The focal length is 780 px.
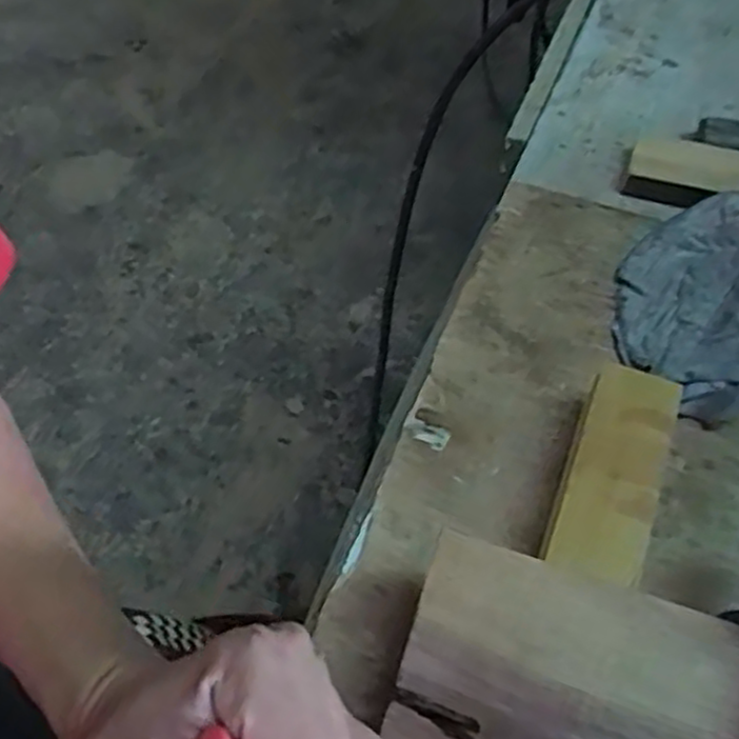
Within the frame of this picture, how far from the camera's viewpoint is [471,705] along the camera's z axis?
1.064 feet

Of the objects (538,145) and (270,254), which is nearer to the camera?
(538,145)

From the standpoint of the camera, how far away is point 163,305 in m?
1.523

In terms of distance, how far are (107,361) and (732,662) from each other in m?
1.318

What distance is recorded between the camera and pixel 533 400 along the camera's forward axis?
48.8 cm

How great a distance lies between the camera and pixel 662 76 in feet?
2.121

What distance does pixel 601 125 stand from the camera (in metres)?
0.618

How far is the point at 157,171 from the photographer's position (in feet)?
5.931

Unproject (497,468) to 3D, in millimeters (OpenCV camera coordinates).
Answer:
(75, 59, 462)

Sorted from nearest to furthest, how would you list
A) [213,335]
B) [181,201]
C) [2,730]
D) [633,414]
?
1. [633,414]
2. [2,730]
3. [213,335]
4. [181,201]

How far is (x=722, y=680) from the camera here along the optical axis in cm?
32.7

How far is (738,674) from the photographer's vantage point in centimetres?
32.8

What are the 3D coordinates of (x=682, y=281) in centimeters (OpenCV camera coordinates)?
(20.6, -5.8, 52.0)

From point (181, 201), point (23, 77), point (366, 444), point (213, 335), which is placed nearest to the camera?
point (366, 444)

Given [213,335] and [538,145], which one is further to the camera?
[213,335]

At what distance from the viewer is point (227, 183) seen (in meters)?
1.729

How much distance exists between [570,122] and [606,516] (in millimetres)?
352

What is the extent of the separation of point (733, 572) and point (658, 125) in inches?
13.56

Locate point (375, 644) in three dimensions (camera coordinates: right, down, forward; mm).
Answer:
(3, 146, 413)

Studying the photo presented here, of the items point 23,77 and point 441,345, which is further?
point 23,77

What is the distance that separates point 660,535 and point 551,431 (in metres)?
0.084

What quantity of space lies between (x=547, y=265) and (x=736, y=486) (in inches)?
7.37

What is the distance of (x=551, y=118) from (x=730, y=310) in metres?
0.234
